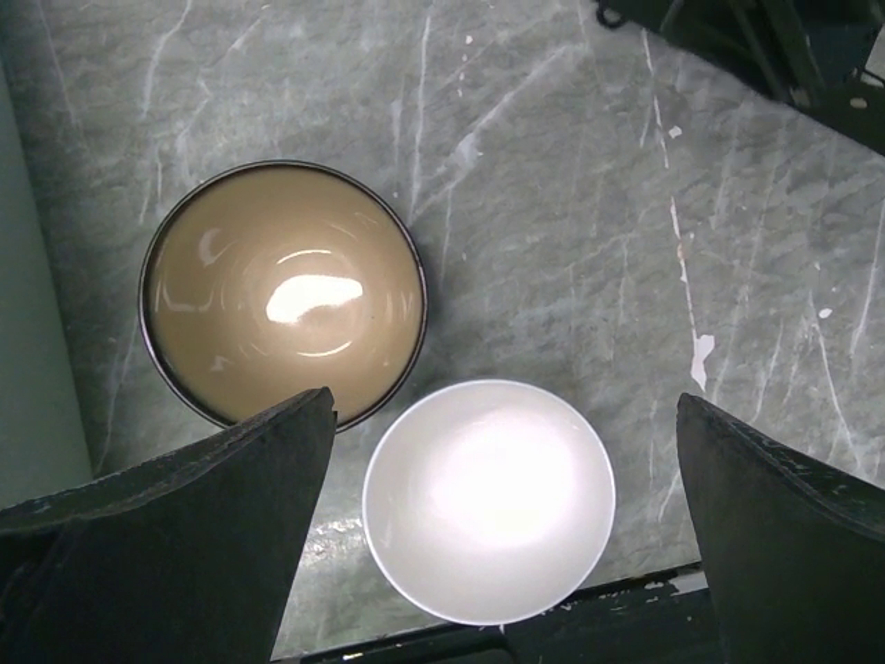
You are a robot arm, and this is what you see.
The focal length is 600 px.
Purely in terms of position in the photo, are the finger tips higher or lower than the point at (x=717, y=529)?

higher

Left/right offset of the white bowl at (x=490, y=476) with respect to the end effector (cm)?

left: 1.5 cm

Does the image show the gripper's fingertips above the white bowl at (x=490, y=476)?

yes

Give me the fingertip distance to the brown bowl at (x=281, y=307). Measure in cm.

20.3 cm

